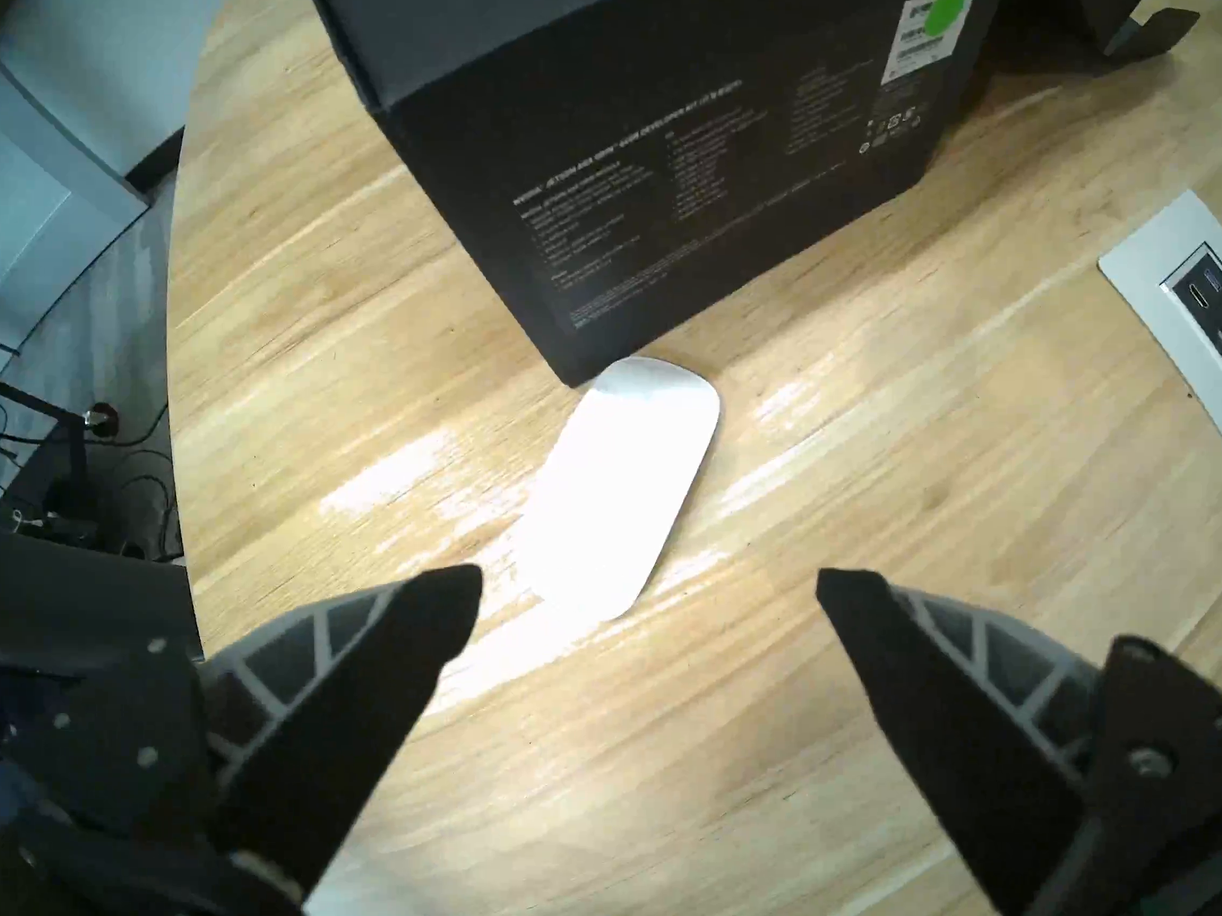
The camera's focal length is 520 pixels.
* **the mouse distance to camera:** 20.7 centimeters
* **the mouse aperture needed:** 5.9 centimeters
* **physical length of the mouse:** 11.1 centimeters
